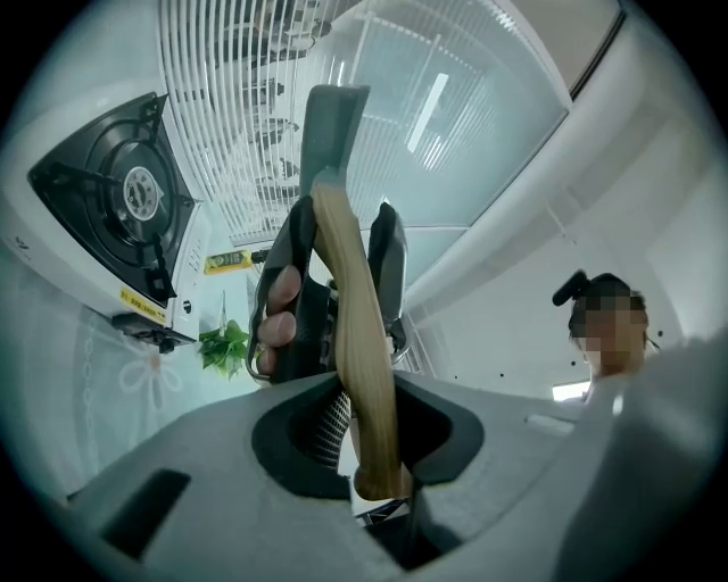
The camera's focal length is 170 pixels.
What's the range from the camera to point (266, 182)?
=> 49.0 centimeters
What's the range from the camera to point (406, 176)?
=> 64.9 centimeters
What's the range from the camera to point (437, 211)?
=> 91.8 centimeters
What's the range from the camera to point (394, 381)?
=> 8.8 centimeters
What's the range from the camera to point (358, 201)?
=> 71.0 centimeters
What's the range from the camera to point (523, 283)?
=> 158.9 centimeters
